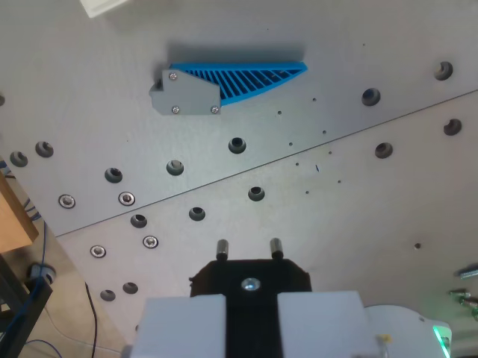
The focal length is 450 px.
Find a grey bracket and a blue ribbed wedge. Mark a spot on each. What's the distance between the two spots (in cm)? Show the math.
Grey bracket: at (185, 93), depth ≈ 40.4 cm
Blue ribbed wedge: at (250, 78), depth ≈ 41.4 cm
Offset in the image plane ≈ 6.0 cm
Depth offset = 41.4 − 40.4 = 1.0 cm
Total distance = √(offset in the image plane² + depth offset²) = √(6.0² + 1.0²) = 6.1 cm
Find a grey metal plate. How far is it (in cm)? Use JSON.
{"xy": [352, 223], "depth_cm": 51.9}
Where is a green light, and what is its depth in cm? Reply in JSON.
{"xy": [441, 335], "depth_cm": 59.1}
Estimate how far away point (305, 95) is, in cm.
44.9
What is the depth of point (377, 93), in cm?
45.1
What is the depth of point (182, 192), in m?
0.496
